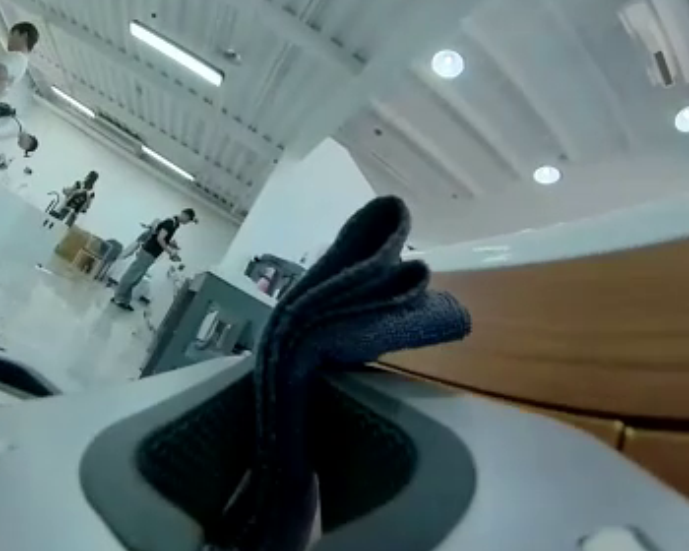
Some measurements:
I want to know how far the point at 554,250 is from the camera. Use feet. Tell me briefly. 0.5ft.
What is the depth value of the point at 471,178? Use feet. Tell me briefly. Roughly 25.3ft.
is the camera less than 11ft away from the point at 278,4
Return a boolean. True
